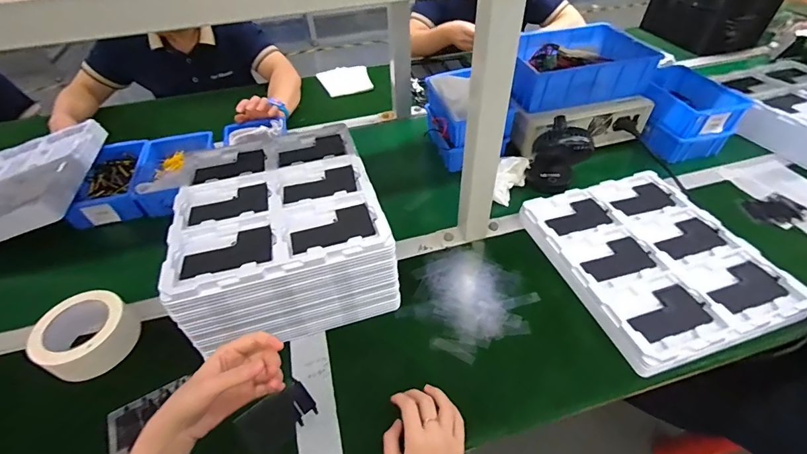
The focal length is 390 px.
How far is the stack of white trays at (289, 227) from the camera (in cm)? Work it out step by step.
Edge pixels: (158, 281), (393, 232)
Physical span ≈ 37.9 cm
Span in the image = √((393 − 158)² + (281 − 232)²) = 240 px
Distance from the camera = focal length × physical span / span in the image = 390 × 37.9 / 240 = 61.6 cm
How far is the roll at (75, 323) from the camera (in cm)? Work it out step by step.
Edge pixels: (47, 371), (120, 298)
Physical span ≈ 14.8 cm
Span in the image = √((120 − 47)² + (371 − 298)²) = 103 px
Distance from the camera = focal length × physical span / span in the image = 390 × 14.8 / 103 = 56.0 cm
